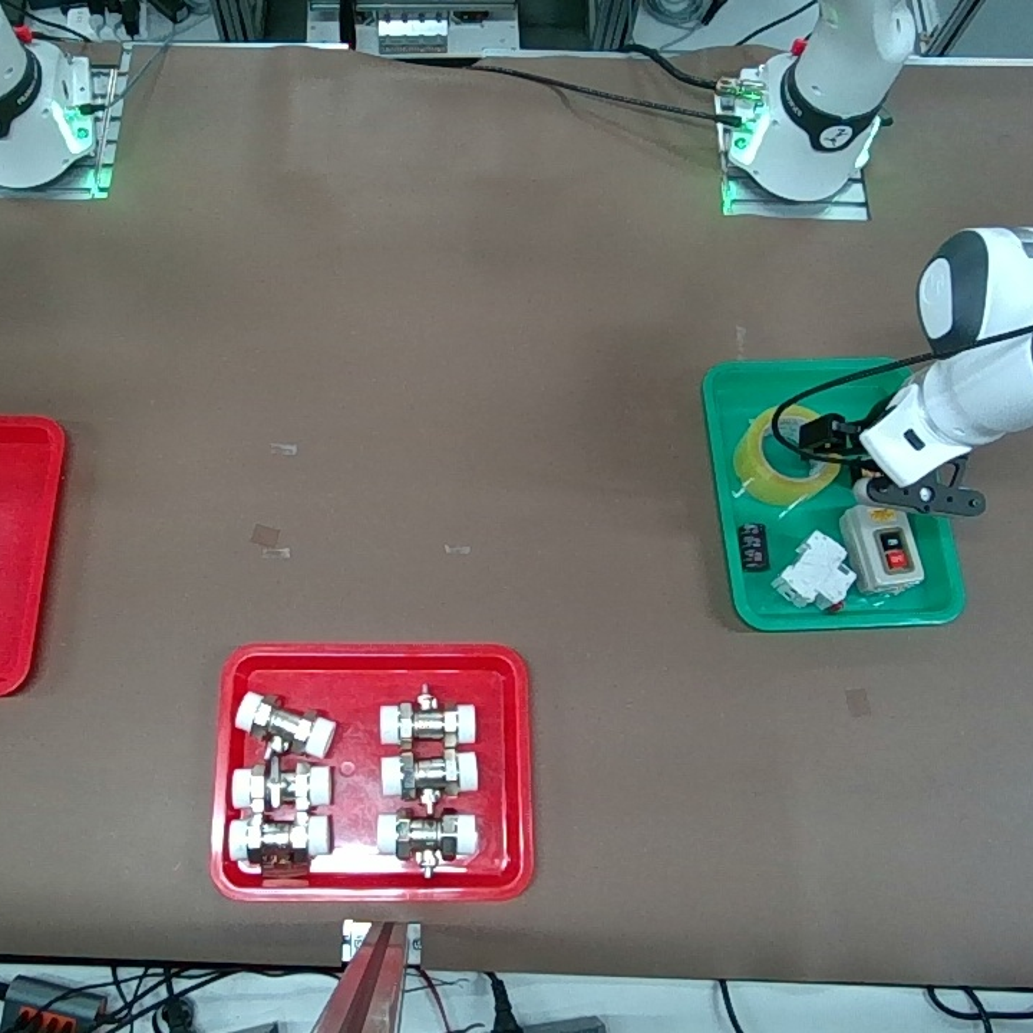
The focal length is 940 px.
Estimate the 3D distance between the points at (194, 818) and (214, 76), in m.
1.005
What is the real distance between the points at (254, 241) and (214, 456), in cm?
31.0
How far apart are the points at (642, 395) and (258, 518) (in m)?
0.498
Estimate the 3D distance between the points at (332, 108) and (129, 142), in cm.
28.5
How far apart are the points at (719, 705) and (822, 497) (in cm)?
28.5
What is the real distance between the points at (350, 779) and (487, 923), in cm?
20.4
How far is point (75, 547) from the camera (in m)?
1.106
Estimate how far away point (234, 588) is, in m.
1.090
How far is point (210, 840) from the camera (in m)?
0.971
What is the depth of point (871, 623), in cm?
105.7
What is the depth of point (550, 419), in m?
1.159
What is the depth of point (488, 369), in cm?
118.2
